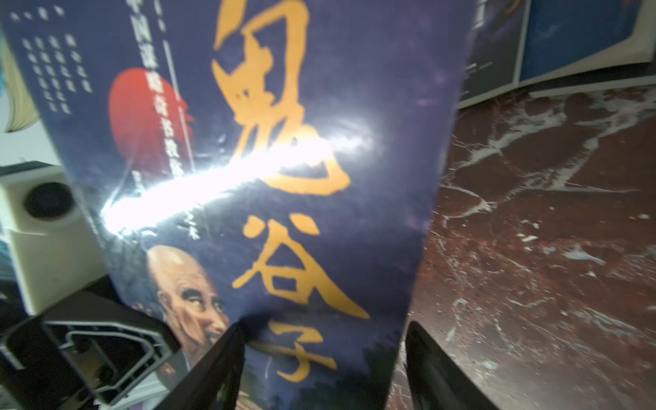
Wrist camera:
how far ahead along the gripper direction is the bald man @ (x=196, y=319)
0.4 inches.
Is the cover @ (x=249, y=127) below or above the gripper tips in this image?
Above.
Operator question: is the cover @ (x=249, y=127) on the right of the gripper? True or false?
False.
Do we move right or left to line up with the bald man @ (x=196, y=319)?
Left.
